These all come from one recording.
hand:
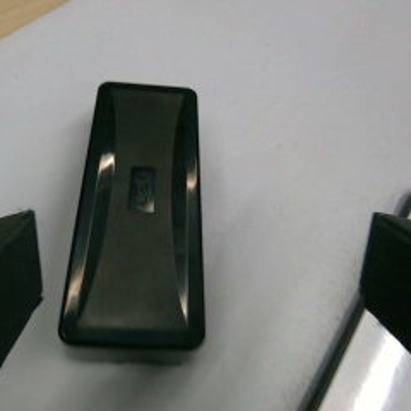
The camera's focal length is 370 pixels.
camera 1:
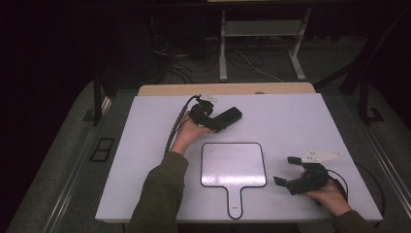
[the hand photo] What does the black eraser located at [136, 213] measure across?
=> ~4.8 cm
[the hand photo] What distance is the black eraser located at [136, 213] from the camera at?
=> ~14.6 cm
